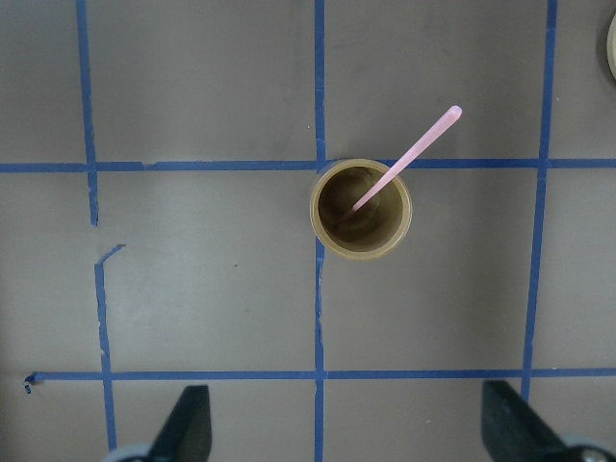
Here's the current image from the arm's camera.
Which way is the cup seen at (367, 236) from the hand, and how far along each of the hand's axes, in cm? Reply in plain English. 4.3 centimeters right, 2.2 centimeters up and 27.9 centimeters forward, gripper frame.
